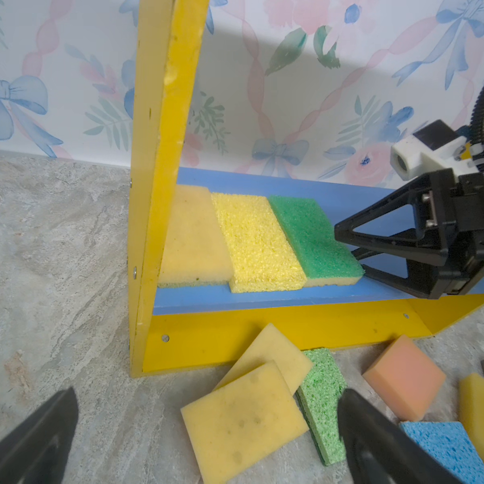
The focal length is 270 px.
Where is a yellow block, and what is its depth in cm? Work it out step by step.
Pixel: (246, 419)
Edge pixels: (193, 449), (292, 397)
Size in the image = √((292 - 193)² + (449 - 397)²) = 112 px
Physical size ≈ 11.4 cm
Distance from the camera = focal length × physical size / size in the image = 270 × 11.4 / 112 = 27.5 cm
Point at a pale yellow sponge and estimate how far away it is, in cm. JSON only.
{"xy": [267, 268], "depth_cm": 25.7}
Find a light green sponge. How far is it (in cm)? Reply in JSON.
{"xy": [324, 385], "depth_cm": 34.8}
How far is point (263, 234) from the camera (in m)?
0.288
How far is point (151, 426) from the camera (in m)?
0.289
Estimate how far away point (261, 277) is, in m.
0.247
